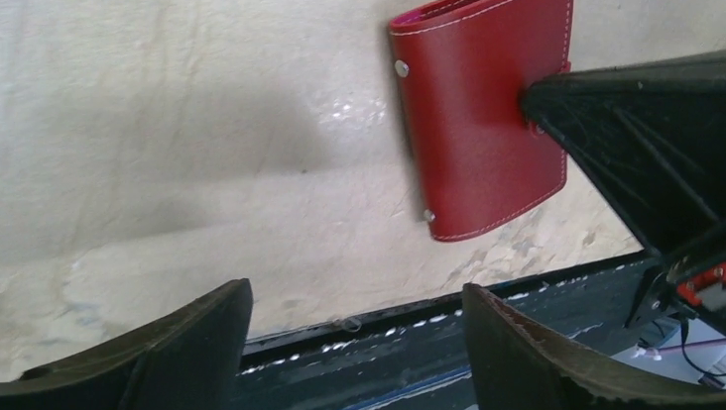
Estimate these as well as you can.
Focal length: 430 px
Pixel (330, 242) — depth? Reply in plain English. -> I'd say 0.201 m.
Pixel (294, 112) — depth? Reply in plain English. -> I'd say 0.163 m.
Pixel (91, 392) — depth? Reply in plain English. -> I'd say 0.064 m.
